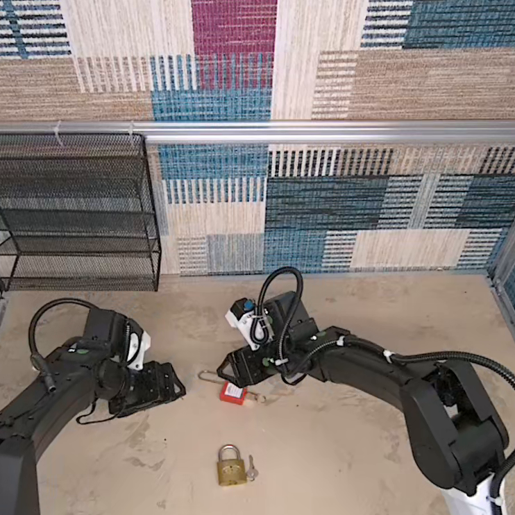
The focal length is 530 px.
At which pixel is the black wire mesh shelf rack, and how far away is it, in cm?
(51, 211), 112.7 cm
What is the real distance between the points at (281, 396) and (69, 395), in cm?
50.5
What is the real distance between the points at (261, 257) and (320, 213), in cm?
17.4
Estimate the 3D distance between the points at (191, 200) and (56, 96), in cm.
32.6
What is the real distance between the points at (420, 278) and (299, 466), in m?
0.594
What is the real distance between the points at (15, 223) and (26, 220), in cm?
2.4
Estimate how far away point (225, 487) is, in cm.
91.1
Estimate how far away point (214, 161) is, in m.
1.055
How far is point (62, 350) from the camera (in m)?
0.698
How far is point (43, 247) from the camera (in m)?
1.187
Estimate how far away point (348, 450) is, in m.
0.949
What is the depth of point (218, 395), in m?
1.014
